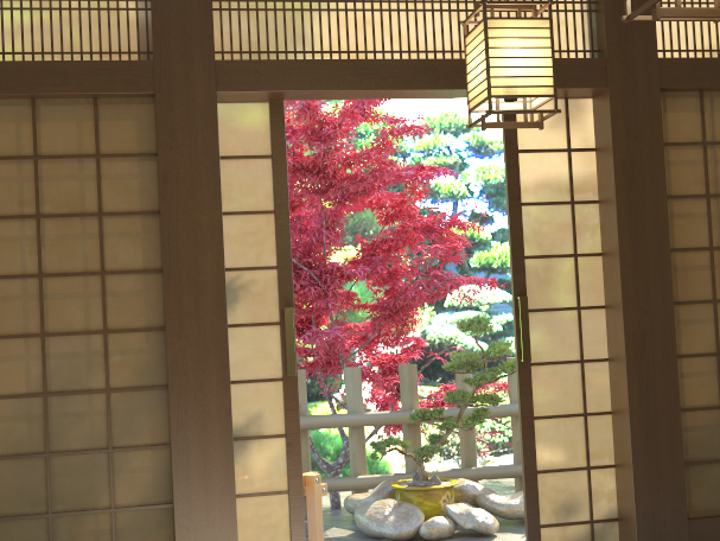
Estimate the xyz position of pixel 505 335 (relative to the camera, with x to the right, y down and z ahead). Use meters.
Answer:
(1.56, 0.69, 11.23)

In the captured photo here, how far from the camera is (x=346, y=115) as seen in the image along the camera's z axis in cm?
693

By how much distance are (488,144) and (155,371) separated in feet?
24.4

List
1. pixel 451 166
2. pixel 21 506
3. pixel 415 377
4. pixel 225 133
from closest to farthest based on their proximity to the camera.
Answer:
pixel 21 506 < pixel 225 133 < pixel 415 377 < pixel 451 166

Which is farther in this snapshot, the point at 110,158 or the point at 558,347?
the point at 558,347

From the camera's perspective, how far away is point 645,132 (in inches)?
191

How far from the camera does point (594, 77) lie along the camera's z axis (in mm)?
4839

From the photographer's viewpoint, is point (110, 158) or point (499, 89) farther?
point (110, 158)

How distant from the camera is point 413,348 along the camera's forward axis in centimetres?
875

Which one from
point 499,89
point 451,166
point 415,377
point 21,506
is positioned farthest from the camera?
point 451,166

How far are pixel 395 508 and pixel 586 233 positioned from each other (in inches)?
93.9

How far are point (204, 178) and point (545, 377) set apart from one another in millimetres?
1820

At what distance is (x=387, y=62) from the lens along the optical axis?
466 cm

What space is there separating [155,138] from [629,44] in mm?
2198

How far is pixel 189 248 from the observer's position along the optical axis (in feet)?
14.6

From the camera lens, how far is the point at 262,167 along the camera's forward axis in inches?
186

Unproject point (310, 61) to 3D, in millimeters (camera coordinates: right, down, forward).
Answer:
(-217, -911, 4594)

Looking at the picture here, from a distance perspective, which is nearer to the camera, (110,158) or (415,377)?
(110,158)

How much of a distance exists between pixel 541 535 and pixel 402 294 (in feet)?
11.6

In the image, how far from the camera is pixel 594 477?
16.2 ft

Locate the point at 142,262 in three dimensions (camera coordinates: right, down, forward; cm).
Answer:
(-93, -3, 449)

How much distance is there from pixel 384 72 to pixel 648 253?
1.46m

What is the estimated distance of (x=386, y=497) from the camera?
22.5ft
